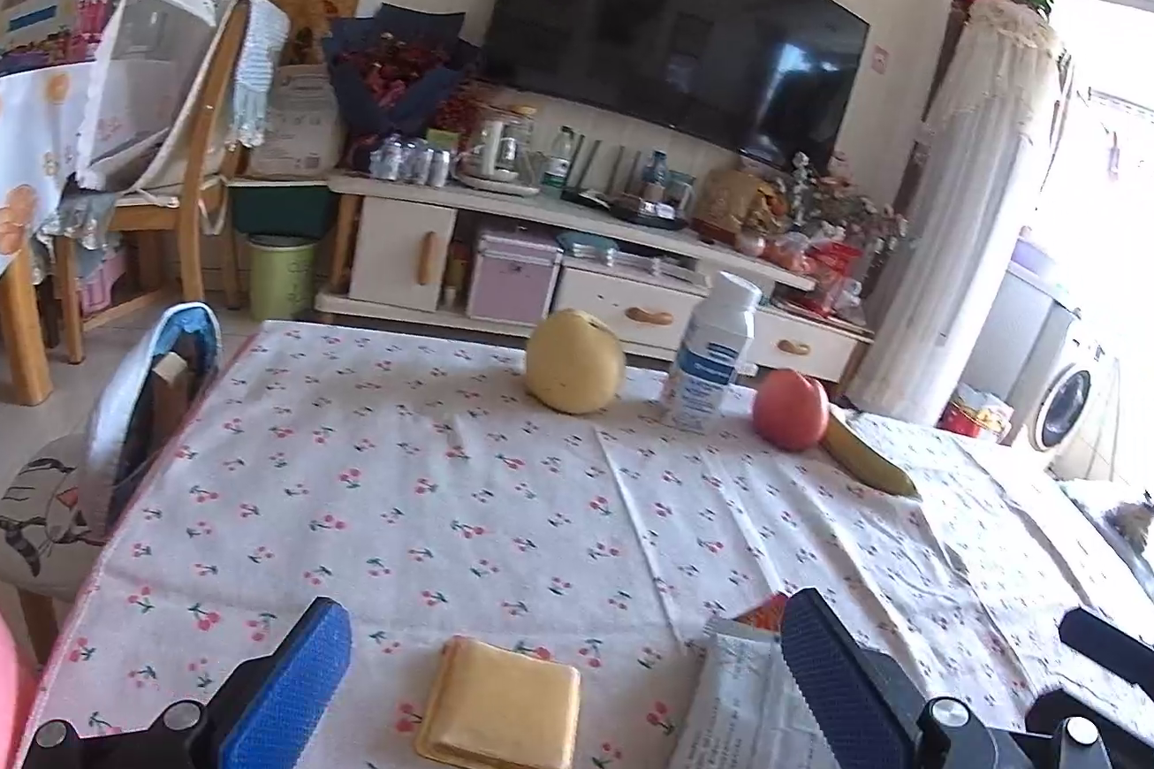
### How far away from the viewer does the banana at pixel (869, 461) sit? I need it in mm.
roughly 460mm

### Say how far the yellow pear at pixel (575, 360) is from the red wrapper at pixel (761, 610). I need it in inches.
roughly 8.9in

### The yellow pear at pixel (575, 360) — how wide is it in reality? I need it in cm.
roughly 8.0cm

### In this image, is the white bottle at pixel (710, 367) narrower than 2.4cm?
no

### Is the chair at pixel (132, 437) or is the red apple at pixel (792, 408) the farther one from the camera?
the red apple

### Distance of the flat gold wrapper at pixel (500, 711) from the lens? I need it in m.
roughly 0.199m

